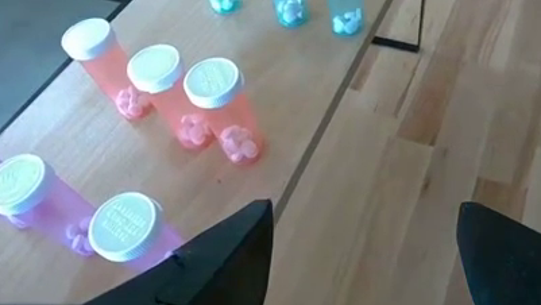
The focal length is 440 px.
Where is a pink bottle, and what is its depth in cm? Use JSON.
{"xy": [91, 43], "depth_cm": 23.0}
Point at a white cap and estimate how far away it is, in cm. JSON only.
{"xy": [157, 70], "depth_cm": 21.1}
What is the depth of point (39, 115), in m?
0.287
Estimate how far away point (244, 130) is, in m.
0.229
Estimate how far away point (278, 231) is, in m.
0.378
